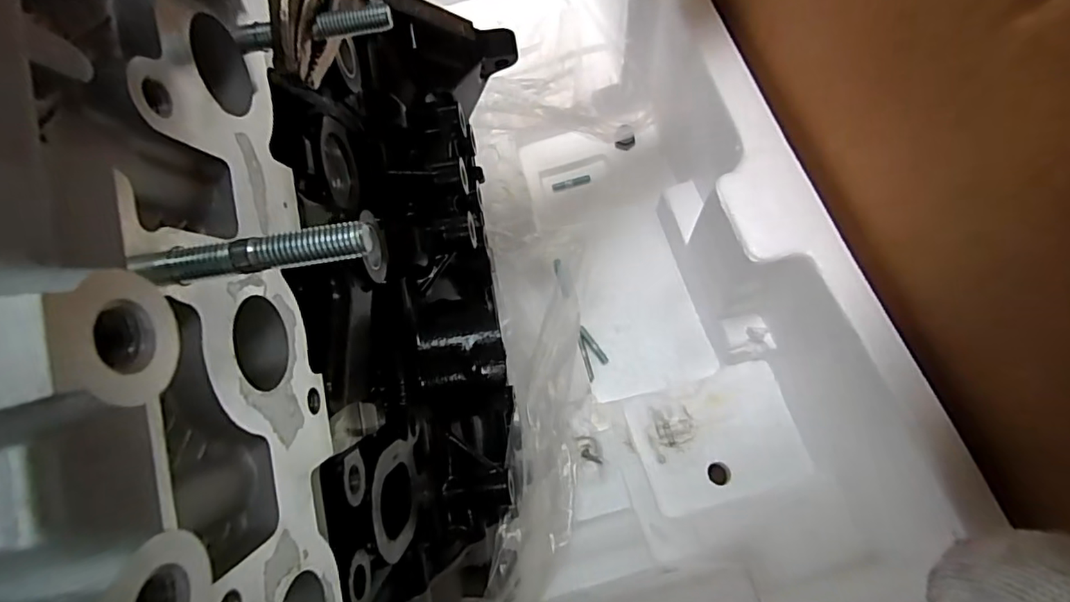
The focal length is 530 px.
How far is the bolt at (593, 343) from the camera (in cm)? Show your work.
Endpoints: (580, 328), (607, 363)
Real span ≈ 4.5 cm
Apparent span = sqrt((607 - 580)^2 + (363 - 328)^2) = 44 px
Distance = focal length * real span / apparent span = 530 * 4.5 / 44 = 54.2 cm
